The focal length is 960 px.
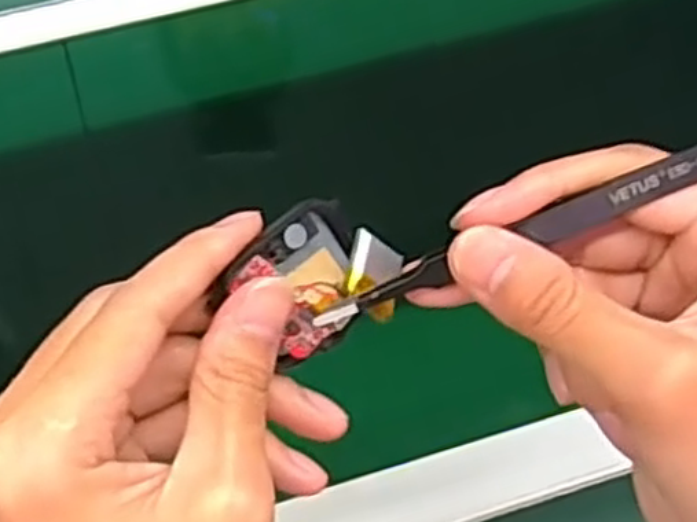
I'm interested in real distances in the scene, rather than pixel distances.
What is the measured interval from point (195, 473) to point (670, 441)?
117 mm

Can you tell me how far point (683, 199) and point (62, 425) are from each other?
0.560ft

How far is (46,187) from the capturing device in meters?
1.001

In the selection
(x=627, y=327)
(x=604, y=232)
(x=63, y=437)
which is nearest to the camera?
(x=63, y=437)

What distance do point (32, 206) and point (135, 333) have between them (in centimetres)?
80.4

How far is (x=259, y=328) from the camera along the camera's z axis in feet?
0.840

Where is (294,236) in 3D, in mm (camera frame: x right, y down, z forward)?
(-15, -7, 273)

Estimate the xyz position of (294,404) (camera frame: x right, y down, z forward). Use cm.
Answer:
(-1.6, 4.2, 27.6)

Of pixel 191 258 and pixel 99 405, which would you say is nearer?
pixel 99 405

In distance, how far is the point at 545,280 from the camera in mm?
253

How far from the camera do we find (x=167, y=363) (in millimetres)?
268

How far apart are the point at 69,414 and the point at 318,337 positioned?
0.075 m

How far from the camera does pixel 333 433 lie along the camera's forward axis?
0.279 m

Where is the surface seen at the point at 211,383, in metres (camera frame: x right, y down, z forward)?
(-0.036, 0.032, 0.250)

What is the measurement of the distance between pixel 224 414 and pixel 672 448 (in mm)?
112

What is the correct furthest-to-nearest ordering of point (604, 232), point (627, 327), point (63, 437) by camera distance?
point (604, 232) > point (627, 327) > point (63, 437)

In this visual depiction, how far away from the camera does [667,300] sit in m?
0.278

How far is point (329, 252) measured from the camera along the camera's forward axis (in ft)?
0.934

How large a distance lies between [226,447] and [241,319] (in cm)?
3.5

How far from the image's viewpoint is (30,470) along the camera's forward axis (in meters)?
0.214

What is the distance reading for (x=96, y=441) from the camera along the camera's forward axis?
224mm

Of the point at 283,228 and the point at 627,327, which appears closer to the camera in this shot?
the point at 627,327

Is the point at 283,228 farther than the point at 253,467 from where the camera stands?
Yes
